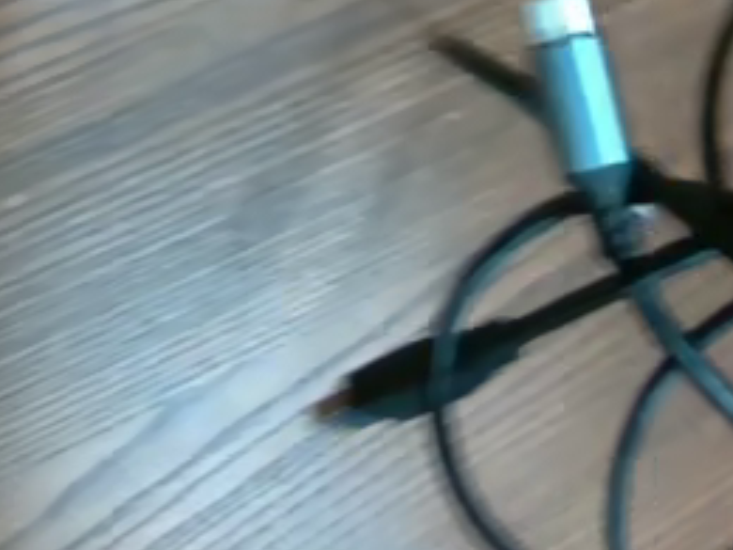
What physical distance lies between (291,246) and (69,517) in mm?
111

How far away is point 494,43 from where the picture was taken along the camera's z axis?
10.62 inches

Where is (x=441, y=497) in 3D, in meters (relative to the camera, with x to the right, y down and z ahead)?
(0.026, 0.080, 0.338)

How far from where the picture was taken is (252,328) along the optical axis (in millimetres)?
280

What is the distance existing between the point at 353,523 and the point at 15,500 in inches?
4.60

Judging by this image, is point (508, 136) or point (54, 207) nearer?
point (54, 207)

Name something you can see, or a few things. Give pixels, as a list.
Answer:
- silver plug [582,86]

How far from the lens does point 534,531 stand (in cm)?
36.3

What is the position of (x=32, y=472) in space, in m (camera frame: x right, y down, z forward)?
(-0.102, 0.060, 0.273)

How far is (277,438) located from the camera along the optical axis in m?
0.301

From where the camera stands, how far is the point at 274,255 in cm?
27.2

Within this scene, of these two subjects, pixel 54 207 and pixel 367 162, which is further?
pixel 367 162

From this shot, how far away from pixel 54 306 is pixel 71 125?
5.3cm

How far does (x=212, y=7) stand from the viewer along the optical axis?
0.235 m

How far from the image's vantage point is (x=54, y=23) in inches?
8.75

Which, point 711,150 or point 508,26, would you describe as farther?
point 711,150

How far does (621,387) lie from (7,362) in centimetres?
21.7

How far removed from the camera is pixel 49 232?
0.244 m
